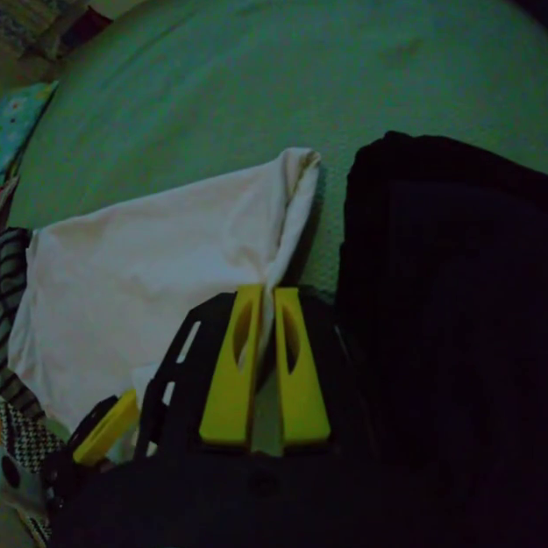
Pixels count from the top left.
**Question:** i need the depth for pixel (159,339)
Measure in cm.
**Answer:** Approximately 23.1 cm.

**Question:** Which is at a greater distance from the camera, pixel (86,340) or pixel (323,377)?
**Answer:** Pixel (86,340).

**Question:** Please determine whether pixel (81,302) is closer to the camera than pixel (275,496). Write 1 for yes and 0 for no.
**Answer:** 0

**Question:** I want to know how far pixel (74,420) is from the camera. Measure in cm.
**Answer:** About 27.2 cm.

